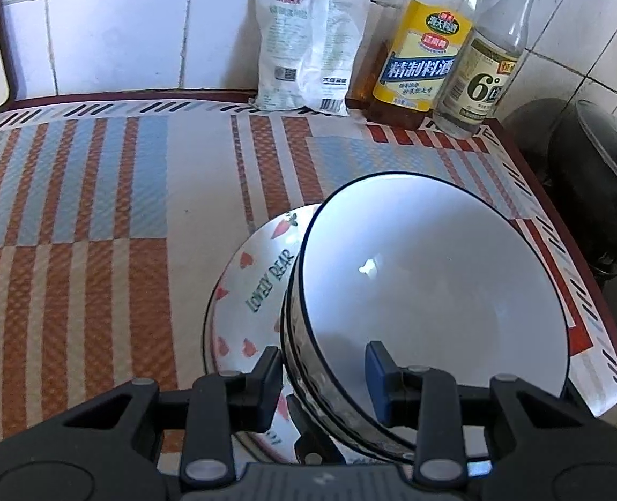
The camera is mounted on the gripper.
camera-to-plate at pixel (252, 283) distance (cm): 25.3
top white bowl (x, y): (430, 305)
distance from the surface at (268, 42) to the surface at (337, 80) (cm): 8.4
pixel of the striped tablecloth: (48, 230)
